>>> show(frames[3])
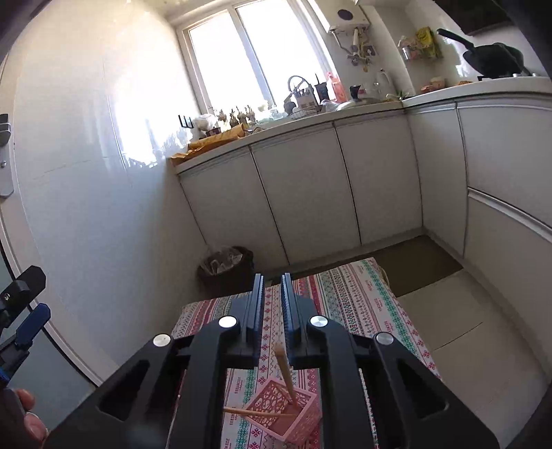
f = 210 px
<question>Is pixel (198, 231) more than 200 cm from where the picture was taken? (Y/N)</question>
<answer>N</answer>
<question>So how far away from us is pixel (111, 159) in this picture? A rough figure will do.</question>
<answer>Seen from the camera, pixel (111, 159) lies at a depth of 55 cm.</answer>
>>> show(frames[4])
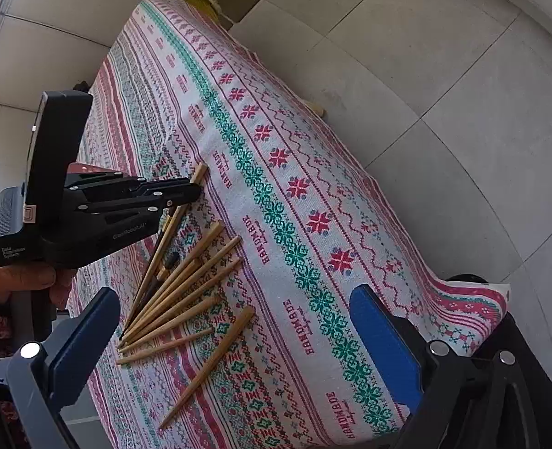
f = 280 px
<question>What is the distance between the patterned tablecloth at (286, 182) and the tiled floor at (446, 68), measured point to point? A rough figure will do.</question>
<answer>The straight-line distance between the patterned tablecloth at (286, 182) and the tiled floor at (446, 68) is 44 cm.</answer>
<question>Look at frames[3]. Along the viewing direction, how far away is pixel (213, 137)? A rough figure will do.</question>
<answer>Pixel (213, 137) lies at roughly 115 cm from the camera.</answer>
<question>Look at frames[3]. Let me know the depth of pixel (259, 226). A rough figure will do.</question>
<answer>The camera is separated from pixel (259, 226) by 105 cm.</answer>
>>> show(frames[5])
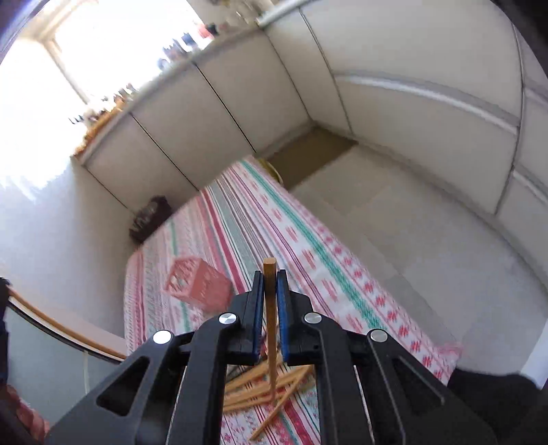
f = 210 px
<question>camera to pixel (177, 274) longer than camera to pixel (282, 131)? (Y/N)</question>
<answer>N</answer>
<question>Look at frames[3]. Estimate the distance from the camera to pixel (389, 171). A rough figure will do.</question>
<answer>Pixel (389, 171) appears at a camera distance of 90 cm.</answer>
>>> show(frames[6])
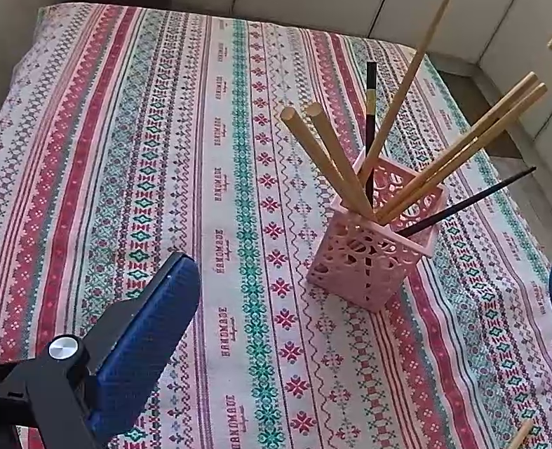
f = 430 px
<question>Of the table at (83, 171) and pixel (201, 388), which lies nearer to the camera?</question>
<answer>Looking at the table at (83, 171) and pixel (201, 388), the camera sits closer to pixel (201, 388).</answer>
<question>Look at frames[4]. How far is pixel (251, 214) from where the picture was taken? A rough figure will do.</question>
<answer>The camera is separated from pixel (251, 214) by 21 cm.</answer>
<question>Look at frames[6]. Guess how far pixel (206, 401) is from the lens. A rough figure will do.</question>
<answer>From where the picture was taken, pixel (206, 401) is about 28 cm away.</answer>
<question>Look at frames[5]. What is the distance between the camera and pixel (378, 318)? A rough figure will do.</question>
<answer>The distance between the lens and pixel (378, 318) is 25 cm.</answer>
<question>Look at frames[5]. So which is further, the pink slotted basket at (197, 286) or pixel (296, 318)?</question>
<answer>Given the pink slotted basket at (197, 286) and pixel (296, 318), the farther one from the lens is the pink slotted basket at (197, 286).</answer>
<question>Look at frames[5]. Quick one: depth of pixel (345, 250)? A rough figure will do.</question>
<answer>The z-distance from the camera to pixel (345, 250) is 36 cm.</answer>
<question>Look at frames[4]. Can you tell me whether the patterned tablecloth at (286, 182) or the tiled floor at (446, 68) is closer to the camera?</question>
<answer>Of the patterned tablecloth at (286, 182) and the tiled floor at (446, 68), the camera is closer to the patterned tablecloth.</answer>
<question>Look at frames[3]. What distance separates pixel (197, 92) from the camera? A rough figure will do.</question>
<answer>From where the picture was taken, pixel (197, 92) is about 137 cm away.</answer>
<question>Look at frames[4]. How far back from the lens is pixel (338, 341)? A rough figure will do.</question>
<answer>The camera's distance to pixel (338, 341) comes out to 16 cm.</answer>
